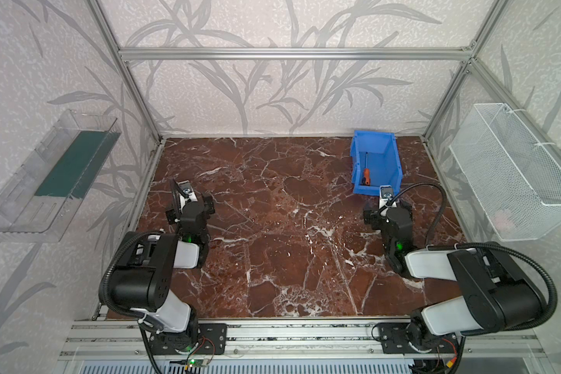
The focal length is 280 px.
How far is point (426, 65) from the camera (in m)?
1.026
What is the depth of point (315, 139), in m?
1.228
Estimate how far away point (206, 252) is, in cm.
74.4
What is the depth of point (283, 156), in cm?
117.2
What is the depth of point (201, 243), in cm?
75.0
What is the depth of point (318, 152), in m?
1.182
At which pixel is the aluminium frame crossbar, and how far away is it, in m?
(461, 54), 0.960 m
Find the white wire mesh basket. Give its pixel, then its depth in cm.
(519, 188), 65.6 cm
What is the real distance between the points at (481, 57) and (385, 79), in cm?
30.5
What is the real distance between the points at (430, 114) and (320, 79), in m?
0.508
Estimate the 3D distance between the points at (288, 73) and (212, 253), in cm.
68.2
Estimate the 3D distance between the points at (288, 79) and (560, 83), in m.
0.764
